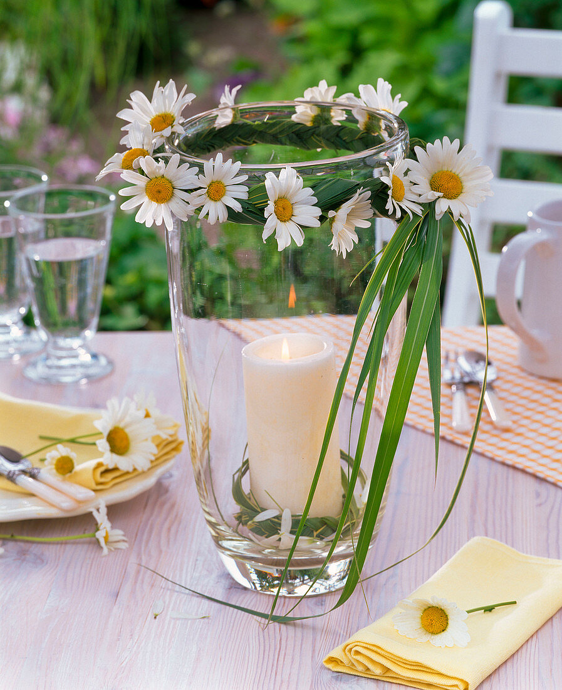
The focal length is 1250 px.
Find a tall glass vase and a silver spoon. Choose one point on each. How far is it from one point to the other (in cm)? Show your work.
Tall glass vase: pixel (277, 347), depth ≈ 77.8 cm
Silver spoon: pixel (477, 377), depth ≈ 105.7 cm
Difference across the image ≈ 17.0 cm
Depth difference = 105.7 − 77.8 = 27.9 cm
Straight-line distance = √(difference across the image² + depth difference²) = √(17.0² + 27.9²) = 32.7 cm
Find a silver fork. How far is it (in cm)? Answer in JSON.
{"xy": [457, 392], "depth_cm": 103.2}
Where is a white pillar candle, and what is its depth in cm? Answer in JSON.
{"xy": [292, 421], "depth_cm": 77.5}
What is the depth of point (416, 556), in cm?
85.6
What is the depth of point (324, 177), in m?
0.73
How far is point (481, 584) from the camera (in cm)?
81.1
